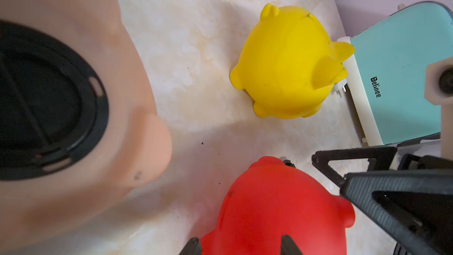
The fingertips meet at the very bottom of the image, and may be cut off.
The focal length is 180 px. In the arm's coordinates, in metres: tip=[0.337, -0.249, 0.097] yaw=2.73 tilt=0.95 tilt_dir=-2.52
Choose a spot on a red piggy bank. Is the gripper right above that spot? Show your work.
Red piggy bank: pixel (276, 203)
Spot straight below the gripper: (182, 229)
Error right in the picture ≈ 0.029 m
Error up in the picture ≈ 0.021 m
Picture right, in the arm's axes = (cos(yaw), sin(yaw)) = (cos(2.73), sin(2.73)) = (-0.916, 0.400)
Picture up, in the arm's axes = (-sin(yaw), cos(yaw)) = (-0.400, -0.916)
Move = error right * picture right + error up * picture up = 0.029 * (-0.916, 0.400) + 0.021 * (-0.400, -0.916) = (-0.035, -0.008) m
New position = tip + move = (0.337, -0.249) + (-0.035, -0.008) = (0.302, -0.257) m
Distance to move = sqrt((-0.035)^2 + (-0.008)^2) = 0.036 m
Lined up (within 0.02 m)? 0.036 >= 0.02, so no
